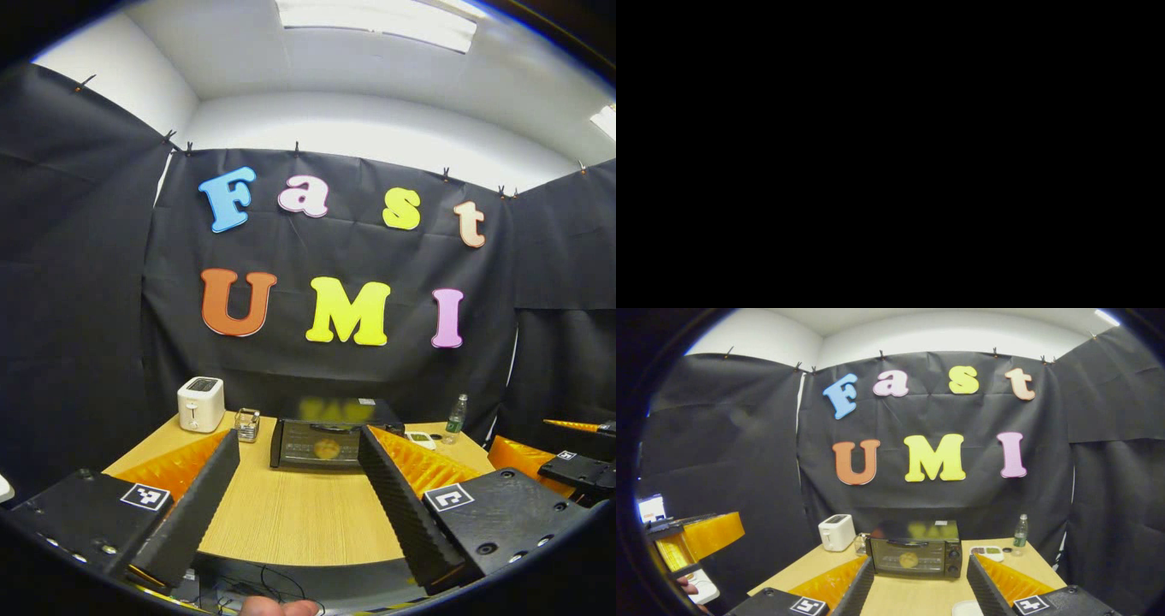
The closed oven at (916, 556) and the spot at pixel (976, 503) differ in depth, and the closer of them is the closed oven at (916, 556).
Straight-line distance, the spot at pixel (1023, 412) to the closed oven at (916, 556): 1134 mm.
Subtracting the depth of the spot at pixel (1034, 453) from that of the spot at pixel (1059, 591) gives -891 mm.
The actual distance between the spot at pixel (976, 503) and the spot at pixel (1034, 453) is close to 524 mm.
